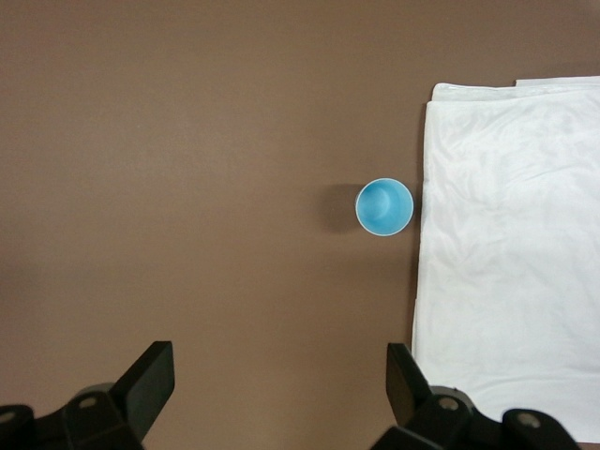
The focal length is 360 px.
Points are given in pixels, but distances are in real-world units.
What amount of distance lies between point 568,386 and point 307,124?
59.1 cm

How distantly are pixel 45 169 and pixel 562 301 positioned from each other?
83.8 centimetres

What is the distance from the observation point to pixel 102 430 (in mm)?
89

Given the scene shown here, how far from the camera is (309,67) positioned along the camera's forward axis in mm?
540

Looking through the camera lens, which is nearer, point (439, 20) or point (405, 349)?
point (405, 349)

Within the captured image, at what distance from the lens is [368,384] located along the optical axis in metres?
0.605

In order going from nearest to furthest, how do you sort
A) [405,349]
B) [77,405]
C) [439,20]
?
[77,405] < [405,349] < [439,20]

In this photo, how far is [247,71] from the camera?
541 mm

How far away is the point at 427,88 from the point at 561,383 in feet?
1.693

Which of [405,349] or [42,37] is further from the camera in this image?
[42,37]

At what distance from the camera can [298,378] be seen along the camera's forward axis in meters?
0.605

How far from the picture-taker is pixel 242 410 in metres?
0.614

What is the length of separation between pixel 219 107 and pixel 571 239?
1.902 feet

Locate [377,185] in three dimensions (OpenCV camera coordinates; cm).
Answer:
(11.0, -6.5, 53.8)

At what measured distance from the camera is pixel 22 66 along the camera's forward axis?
1.780 feet

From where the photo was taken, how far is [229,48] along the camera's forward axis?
0.537 m

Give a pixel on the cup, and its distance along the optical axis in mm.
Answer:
(383, 206), 559 mm

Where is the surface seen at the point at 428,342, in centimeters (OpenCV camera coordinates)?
(20.1, 18.2, 57.9)
